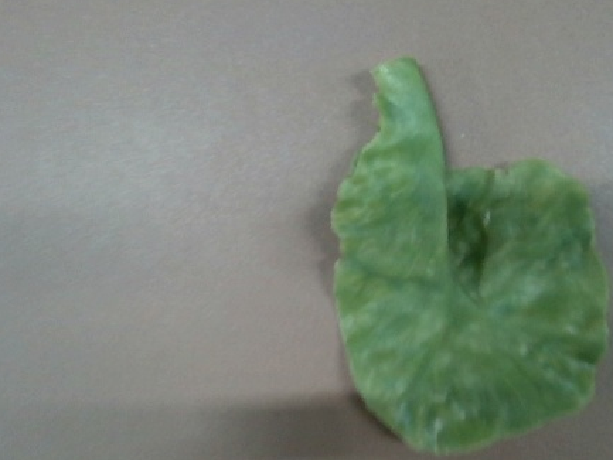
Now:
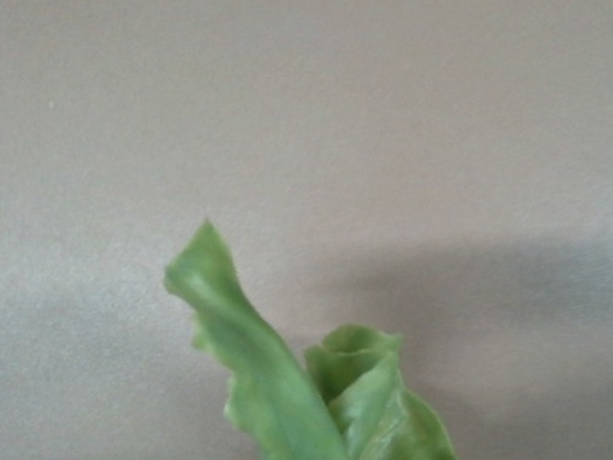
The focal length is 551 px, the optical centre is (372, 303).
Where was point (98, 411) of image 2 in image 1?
[251, 84]
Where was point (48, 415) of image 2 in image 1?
[205, 85]
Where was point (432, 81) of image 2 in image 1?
out of view
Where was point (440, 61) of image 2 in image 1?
out of view
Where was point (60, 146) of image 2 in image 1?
out of view
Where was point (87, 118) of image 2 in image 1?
out of view
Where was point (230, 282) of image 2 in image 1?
moved
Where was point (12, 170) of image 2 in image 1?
out of view
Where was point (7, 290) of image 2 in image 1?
out of view
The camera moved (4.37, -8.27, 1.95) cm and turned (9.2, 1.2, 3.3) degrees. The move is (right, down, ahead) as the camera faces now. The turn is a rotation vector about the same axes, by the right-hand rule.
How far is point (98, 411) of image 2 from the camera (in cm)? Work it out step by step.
In image 1: (251, 84)
Lens distortion: small
Corrected for the turn = (251, 84) rotated by (-9.2, -1.2, -3.3) degrees = (235, 187)
Parallax in y = 187 - 411 = -224 px
Pixels from centre = 187 - 303 = -116 px
Depth = (focal length * move down - pixels from centre * move ahead) / parallax = (551 * (-8.27) - (-116) * 1.95) / (-224) = (-4556.77 - (-226.2)) / (-224) = -4330.57 / (-224) = 19.3 cm
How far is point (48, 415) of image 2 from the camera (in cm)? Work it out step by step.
In image 1: (205, 85)
Lens distortion: small
Corrected for the turn = (205, 85) rotated by (-9.2, -1.2, -3.3) degrees = (191, 191)
Parallax in y = 191 - 415 = -224 px
Pixels from centre = 191 - 303 = -112 px
Depth = (focal length * move down - pixels from centre * move ahead) / parallax = (551 * (-8.27) - (-112) * 1.95) / (-224) = (-4556.77 - (-218.4)) / (-224) = -4338.37 / (-224) = 19.4 cm
